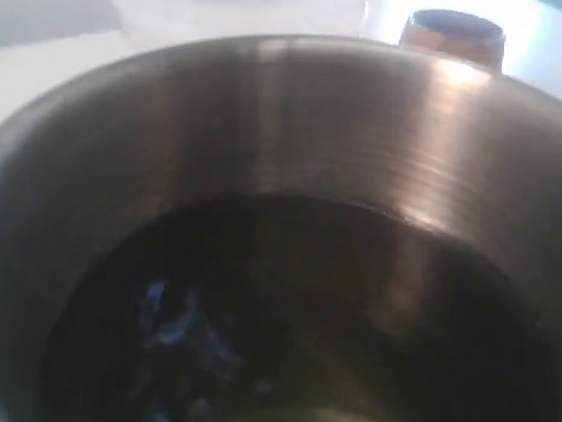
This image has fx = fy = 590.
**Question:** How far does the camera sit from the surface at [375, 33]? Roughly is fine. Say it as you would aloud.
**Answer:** sixty-one centimetres

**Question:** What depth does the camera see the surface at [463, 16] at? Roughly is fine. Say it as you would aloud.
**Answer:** forty-three centimetres

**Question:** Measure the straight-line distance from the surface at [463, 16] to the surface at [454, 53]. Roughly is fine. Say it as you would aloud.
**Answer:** seven centimetres

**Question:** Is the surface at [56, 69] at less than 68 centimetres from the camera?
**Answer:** yes

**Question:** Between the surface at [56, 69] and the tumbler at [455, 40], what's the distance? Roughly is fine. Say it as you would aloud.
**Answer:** thirty centimetres

